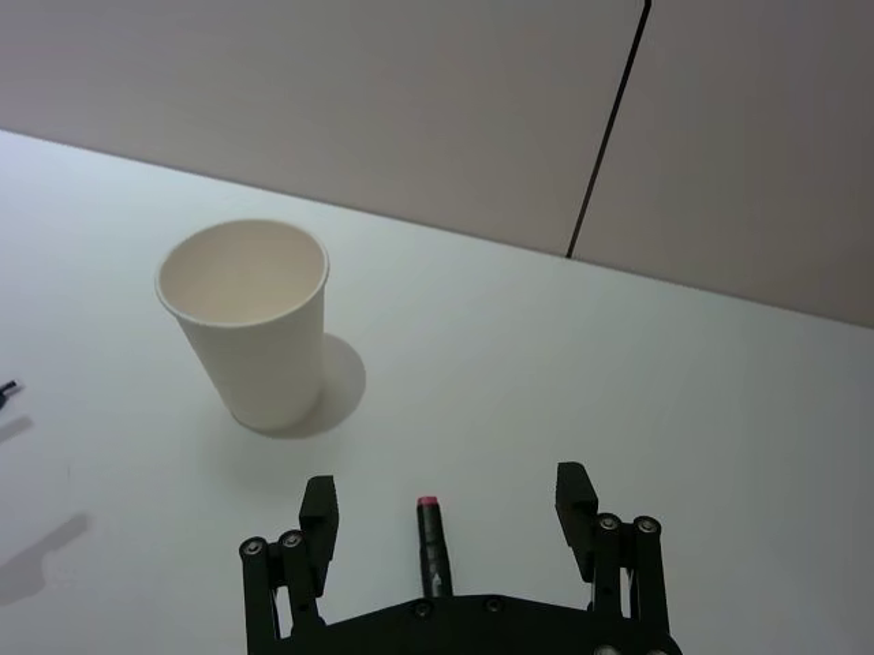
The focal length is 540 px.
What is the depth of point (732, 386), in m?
0.41
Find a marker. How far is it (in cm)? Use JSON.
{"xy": [432, 542], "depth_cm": 29.7}
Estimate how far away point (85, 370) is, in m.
0.37
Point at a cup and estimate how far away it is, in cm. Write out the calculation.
Pixel: (241, 285)
Edges: (212, 227), (318, 395)
Size in pixels = sqrt((318 - 212)^2 + (395 - 227)^2) = 199 px
Physical size ≈ 12.3 cm
Depth = focal length * physical size / size in pixels = 540 * 12.3 / 199 = 33.4 cm
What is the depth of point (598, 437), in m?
0.37
